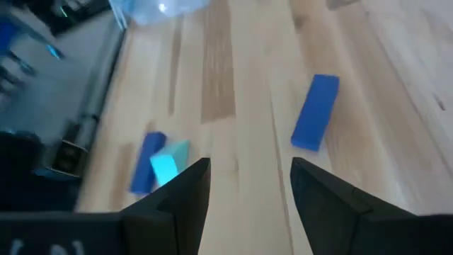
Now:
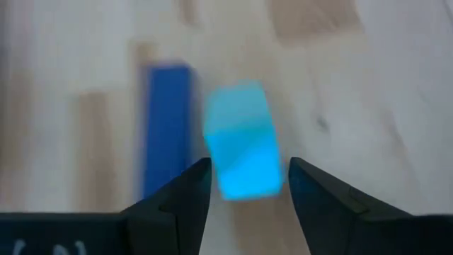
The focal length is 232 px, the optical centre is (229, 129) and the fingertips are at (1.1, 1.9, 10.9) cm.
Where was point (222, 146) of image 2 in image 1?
[157, 166]
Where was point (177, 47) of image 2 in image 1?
[162, 125]
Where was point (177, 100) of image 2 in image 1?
[153, 148]
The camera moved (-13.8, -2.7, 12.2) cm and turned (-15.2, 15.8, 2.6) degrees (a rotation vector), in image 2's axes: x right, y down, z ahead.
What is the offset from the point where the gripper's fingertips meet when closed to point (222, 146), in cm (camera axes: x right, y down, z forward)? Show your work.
Same point in image 1: (157, 166)
Lens distortion: small
With the camera's turn undone = (157, 166) rotated by (15.2, -15.8, -2.6) degrees = (80, 110)
Disparity in x = 80 - 222 = -142 px
Pixels from centre = 80 - 229 = -149 px
Depth = (focal length * move right - pixels from centre * move ahead) / disparity = (232 * (-13.8) - (-149) * 12.2) / (-142) = (-3201.6 - (-1817.8)) / (-142) = -1383.8 / (-142) = 9.7 cm
Right of the camera = (x - centre x) * depth / focal length = (222 - 229) * 9.7 / 232 = -0.3 cm
Down from the camera = (y - centre y) * depth / focal length = (146 - 129) * 9.7 / 232 = 0.7 cm
From the fingertips = (right, down, depth) - fingertips = (-0.3, 0.7, 9.7) - (1.1, 1.9, 10.9) = (-1.4, -1.2, -1.2) cm
Between the fingers? maybe
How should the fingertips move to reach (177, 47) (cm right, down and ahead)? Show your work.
Same point in image 1: (162, 125)
Lens distortion: small
With the camera's turn undone = (162, 125) rotated by (15.2, -15.8, -2.6) degrees = (78, 62)
Disparity in x = 78 - 177 = -99 px
Pixels from centre = 78 - 229 = -151 px
Depth = (focal length * move right - pixels from centre * move ahead) / disparity = (232 * (-13.8) - (-151) * 12.2) / (-99) = (-3201.6 - (-1842.2)) / (-99) = -1359.4 / (-99) = 13.7 cm
Right of the camera = (x - centre x) * depth / focal length = (177 - 229) * 13.7 / 232 = -3.1 cm
Down from the camera = (y - centre y) * depth / focal length = (47 - 129) * 13.7 / 232 = -4.8 cm
From the fingertips = (right, down, depth) - fingertips = (-3.1, -4.8, 13.7) - (1.1, 1.9, 10.9) = (-4.2, -6.7, 2.8) cm
Between the fingers? no
